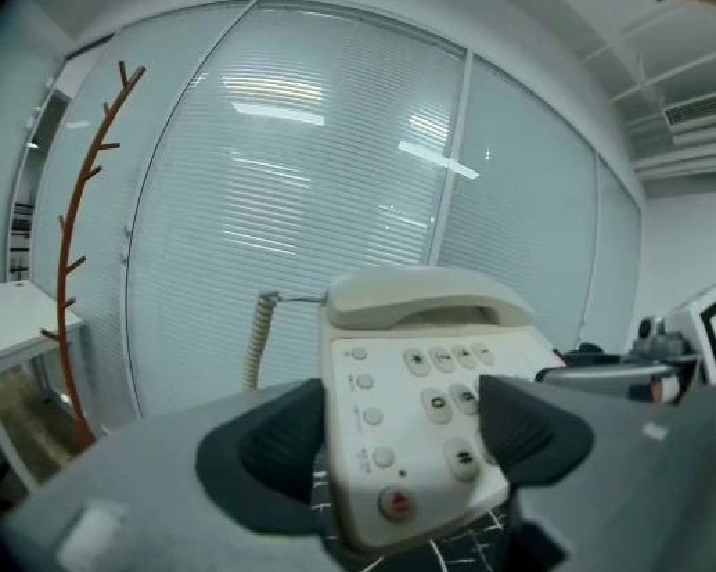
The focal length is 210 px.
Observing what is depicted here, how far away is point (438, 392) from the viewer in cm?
9.1

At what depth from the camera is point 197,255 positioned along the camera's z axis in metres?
0.614

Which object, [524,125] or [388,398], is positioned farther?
[524,125]

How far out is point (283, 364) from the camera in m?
0.689

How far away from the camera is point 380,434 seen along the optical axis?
75 millimetres

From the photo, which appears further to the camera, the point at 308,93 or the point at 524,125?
the point at 524,125

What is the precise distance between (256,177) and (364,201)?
36.0 centimetres

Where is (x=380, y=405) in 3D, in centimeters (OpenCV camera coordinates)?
(0.9, 5.3, 8.5)

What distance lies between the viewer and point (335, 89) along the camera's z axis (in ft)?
1.931

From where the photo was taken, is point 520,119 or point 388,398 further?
point 520,119

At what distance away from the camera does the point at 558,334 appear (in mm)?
817

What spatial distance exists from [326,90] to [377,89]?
19.0 cm

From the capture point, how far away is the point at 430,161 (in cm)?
65.5

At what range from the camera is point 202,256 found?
61.7cm

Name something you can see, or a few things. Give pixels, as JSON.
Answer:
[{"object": "coiled cord", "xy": [258, 344]}, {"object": "red coat stand", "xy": [69, 231]}]

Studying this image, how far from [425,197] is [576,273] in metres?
1.009

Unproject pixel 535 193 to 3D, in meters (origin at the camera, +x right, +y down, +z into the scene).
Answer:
(0.806, -0.434, 0.706)

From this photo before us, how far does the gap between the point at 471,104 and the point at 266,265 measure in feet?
3.414
